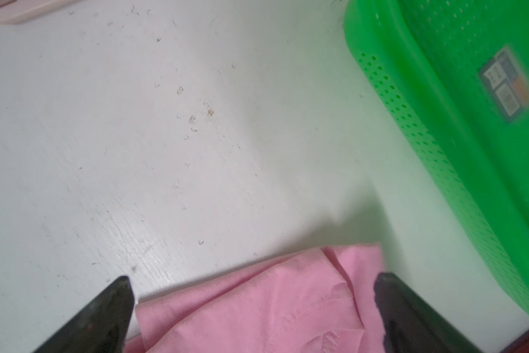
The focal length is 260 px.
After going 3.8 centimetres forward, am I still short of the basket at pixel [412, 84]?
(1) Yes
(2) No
1

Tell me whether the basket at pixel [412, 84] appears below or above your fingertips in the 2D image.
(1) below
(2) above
2

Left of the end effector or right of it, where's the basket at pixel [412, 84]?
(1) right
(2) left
1

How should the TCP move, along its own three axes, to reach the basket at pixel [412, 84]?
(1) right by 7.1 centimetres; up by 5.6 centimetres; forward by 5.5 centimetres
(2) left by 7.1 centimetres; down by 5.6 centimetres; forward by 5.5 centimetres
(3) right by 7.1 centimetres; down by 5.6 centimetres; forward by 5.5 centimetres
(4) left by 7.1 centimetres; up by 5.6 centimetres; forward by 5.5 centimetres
1

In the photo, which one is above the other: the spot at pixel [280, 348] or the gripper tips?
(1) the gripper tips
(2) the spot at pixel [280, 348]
1

